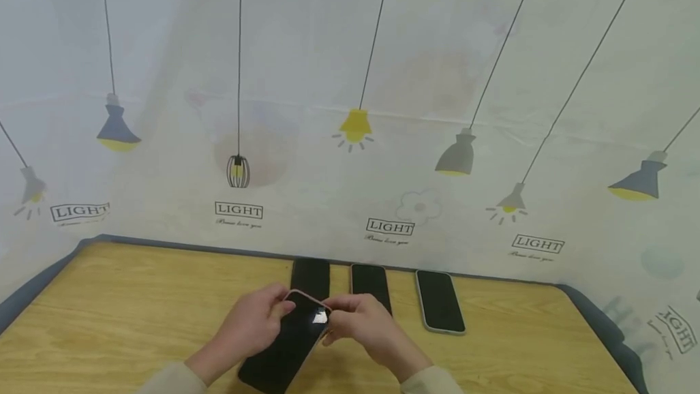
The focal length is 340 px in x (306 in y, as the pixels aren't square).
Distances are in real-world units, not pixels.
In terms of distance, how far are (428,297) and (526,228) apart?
239 millimetres

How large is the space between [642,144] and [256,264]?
2.268 ft

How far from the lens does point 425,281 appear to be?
70.4 centimetres

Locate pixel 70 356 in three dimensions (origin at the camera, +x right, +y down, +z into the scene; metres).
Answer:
(-0.409, 0.260, 0.468)

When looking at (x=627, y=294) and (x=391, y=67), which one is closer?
(x=391, y=67)

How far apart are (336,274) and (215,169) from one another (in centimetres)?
32.9

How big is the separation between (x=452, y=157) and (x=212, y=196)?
1.438ft

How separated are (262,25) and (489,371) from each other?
678mm

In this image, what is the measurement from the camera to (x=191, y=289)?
59.5cm

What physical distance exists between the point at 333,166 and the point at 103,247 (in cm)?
52.1

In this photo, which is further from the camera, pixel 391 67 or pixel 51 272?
pixel 51 272

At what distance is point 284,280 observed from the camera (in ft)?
2.133

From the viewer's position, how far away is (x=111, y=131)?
0.509 meters

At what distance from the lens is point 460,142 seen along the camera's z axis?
59.7 centimetres

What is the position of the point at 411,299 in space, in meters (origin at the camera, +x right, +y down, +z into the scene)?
(0.114, 0.216, 0.663)

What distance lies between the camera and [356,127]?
56.2cm

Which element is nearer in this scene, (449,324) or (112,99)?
(112,99)

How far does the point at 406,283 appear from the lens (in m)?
0.692

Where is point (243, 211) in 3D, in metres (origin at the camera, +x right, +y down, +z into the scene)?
(-0.204, 0.030, 0.639)

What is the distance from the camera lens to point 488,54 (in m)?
0.517

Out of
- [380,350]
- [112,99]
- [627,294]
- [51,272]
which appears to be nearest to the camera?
[380,350]

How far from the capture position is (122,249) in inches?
26.38

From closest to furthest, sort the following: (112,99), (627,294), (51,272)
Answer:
(112,99), (51,272), (627,294)
